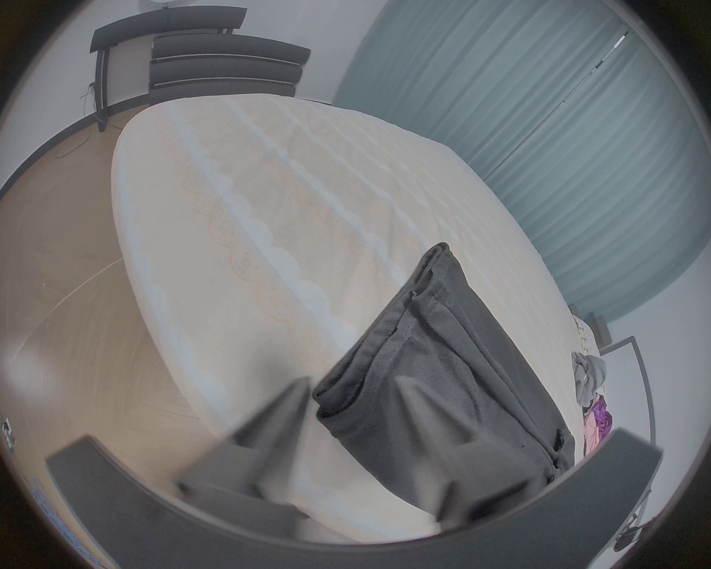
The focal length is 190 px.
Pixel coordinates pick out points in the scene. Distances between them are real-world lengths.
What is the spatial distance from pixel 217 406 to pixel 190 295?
0.191ft

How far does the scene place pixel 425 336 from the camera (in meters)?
0.146

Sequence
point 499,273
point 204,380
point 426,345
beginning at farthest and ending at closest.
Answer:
point 499,273
point 426,345
point 204,380

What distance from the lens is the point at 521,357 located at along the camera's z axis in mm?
211

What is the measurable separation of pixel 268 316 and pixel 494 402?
22.7cm

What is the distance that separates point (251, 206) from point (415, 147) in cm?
53.4

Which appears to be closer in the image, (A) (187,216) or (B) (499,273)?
(A) (187,216)

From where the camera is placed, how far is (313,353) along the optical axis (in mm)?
102

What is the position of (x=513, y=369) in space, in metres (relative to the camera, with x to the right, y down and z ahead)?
(0.201, 0.107, 0.188)

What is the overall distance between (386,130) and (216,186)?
48.7 centimetres

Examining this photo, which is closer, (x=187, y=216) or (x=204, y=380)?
(x=204, y=380)

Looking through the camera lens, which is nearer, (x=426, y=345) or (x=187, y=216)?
(x=187, y=216)

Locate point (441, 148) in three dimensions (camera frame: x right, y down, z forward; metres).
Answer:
(0.419, -0.660, 0.762)

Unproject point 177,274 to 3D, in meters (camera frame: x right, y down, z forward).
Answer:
(-0.098, -0.006, 0.083)

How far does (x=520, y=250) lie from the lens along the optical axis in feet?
1.747

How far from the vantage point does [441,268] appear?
0.188m

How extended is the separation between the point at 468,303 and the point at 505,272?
8.58 inches

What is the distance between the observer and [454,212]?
0.314 metres

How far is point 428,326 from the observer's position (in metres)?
0.152

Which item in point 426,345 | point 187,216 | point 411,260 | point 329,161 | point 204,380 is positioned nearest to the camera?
point 204,380

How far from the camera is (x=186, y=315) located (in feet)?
0.259

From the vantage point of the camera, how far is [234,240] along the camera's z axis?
0.354ft
